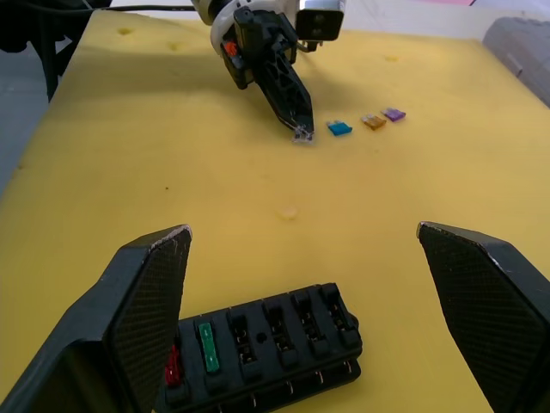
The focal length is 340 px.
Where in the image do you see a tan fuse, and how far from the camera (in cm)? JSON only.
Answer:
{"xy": [373, 121], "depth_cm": 31.3}

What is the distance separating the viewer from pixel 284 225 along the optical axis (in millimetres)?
227

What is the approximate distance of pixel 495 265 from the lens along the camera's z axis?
69mm

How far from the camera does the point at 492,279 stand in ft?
0.23

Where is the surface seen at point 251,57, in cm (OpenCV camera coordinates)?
(-2.0, -12.2, 27.6)

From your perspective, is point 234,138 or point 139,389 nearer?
point 139,389

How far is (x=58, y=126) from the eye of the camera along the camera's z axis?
26.1 centimetres

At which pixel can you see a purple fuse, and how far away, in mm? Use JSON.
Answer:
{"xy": [393, 114], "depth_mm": 324}

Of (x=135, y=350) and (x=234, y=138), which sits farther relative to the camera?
(x=234, y=138)

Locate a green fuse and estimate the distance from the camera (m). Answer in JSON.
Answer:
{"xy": [206, 359], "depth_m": 0.141}

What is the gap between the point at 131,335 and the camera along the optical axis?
6.2 cm

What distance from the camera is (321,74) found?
36.0cm

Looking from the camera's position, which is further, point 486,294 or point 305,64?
point 305,64

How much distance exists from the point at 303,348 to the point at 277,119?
20.4 cm

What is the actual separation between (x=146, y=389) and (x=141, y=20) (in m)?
0.42

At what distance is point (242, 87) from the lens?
0.30 m

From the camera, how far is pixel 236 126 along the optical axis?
0.936 feet

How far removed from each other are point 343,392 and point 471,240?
0.12 metres

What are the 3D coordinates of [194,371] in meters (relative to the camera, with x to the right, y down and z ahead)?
(-0.034, 0.068, 0.141)

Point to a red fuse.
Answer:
(171,367)

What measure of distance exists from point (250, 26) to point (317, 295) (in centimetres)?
20.2
